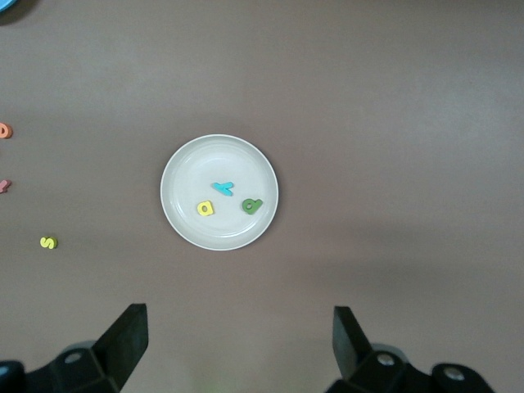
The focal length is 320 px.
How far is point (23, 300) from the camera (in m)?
0.597
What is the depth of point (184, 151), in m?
0.528
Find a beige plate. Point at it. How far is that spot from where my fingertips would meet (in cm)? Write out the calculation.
Where the fingertips would meet: at (243, 313), depth ≈ 16.4 cm
Beige plate: at (182, 214), depth ≈ 55.8 cm
Forward = object depth − fingertip depth = 55.8 − 16.4 = 39.4 cm
Right of the fingertips ≈ -13.3 cm
Down from the fingertips ≈ -3.0 cm
Straight-line distance = √(forward² + right² + down²) = √(39.4² + (-13.3)² + (-3.0)²) = 41.7 cm
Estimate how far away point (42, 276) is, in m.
0.588
